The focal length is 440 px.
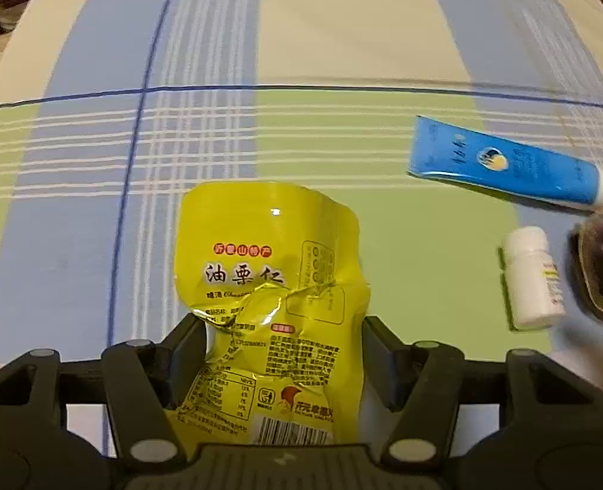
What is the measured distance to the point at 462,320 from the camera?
20.8 centimetres

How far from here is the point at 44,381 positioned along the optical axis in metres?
0.08

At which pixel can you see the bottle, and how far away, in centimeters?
(533, 278), 19.1 centimeters

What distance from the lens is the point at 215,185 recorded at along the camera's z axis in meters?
0.15

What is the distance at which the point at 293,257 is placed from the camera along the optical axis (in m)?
0.14

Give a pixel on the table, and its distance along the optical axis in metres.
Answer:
(88, 39), 0.274 metres

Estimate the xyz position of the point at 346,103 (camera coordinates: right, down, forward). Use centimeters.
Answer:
(2.8, -8.6, 26.0)

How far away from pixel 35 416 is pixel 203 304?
8.4cm

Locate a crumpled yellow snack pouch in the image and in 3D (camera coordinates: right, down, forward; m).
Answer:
(272, 281), at (-0.009, 0.012, 0.142)

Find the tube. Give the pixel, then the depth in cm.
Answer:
[515, 165], 23.8 cm

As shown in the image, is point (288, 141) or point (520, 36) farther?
point (520, 36)

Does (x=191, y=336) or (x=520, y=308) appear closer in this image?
(x=191, y=336)

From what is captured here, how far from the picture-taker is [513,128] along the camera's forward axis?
0.26 metres

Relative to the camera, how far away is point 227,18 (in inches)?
11.31

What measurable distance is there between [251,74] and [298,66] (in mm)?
31

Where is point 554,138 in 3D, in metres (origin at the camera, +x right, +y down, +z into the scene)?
(0.174, -0.070, 0.262)

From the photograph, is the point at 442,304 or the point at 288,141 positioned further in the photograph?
the point at 288,141

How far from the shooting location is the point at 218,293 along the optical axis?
14.4cm

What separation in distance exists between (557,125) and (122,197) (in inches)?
11.31

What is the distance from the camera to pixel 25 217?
0.22m

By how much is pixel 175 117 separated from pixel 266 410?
184 mm
